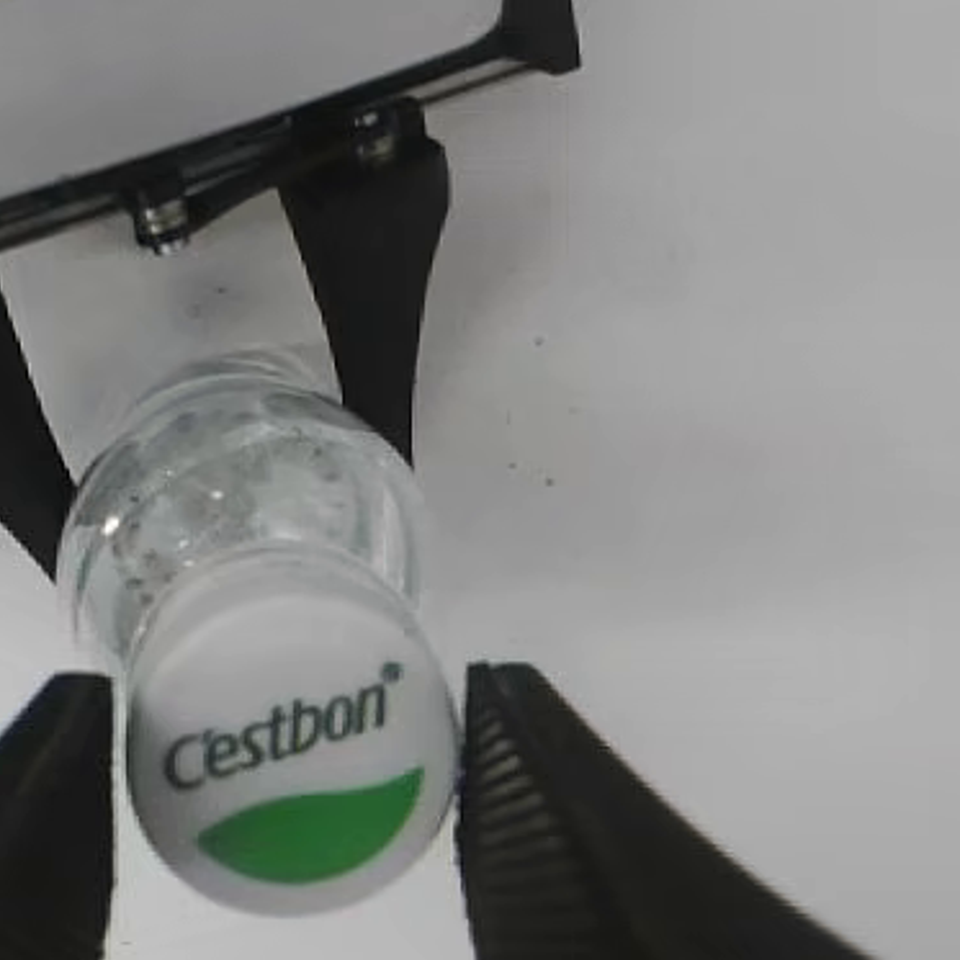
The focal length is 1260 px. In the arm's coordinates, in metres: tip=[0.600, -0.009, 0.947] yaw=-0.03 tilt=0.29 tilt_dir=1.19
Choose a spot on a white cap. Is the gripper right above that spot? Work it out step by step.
White cap: at (289, 775)
Spot straight below the gripper: (295, 765)
Offset right in the image ≈ -0.002 m
Offset up in the image ≈ 0.000 m
Image right, in the arm's axes = (cos(yaw), sin(yaw)) = (cos(-0.03), sin(-0.03)) = (1.000, -0.030)
Image up, in the arm's axes = (-sin(yaw), cos(yaw)) = (0.030, 1.000)
Move = offset right × image right + offset up × image up = -0.002 × (1.000, -0.030) + 0.000 × (0.030, 1.000) = (-0.002, 0.000) m
New position = tip + move = (0.600, -0.009) + (-0.002, 0.000) = (0.598, -0.009) m
Distance to move = √((-0.002)² + 0.000²) = 0.002 m
Lined up (within 0.02 m)? 0.002 < 0.02, so yes
